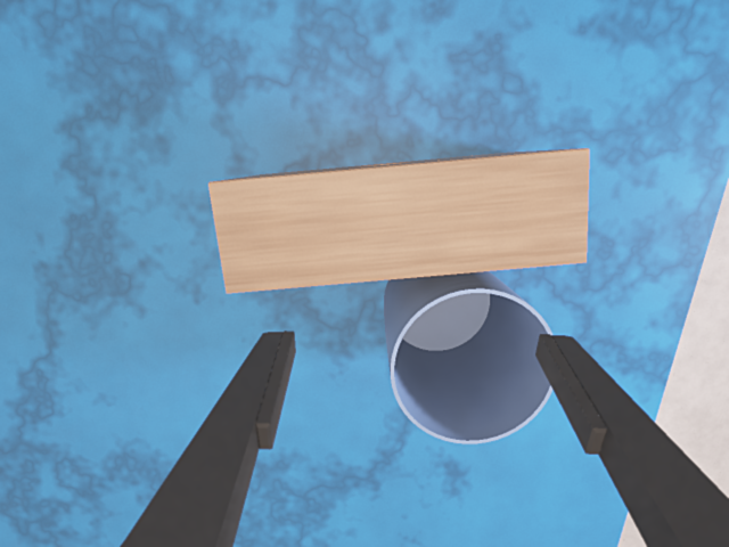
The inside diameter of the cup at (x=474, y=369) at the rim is 0.07 m.
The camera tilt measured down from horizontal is 76°.
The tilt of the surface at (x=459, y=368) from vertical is 1°.
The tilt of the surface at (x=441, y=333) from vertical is 90°.
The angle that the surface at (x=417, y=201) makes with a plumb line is 90°.
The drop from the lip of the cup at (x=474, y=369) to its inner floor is 0.10 m.
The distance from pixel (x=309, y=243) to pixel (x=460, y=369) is 0.13 m.
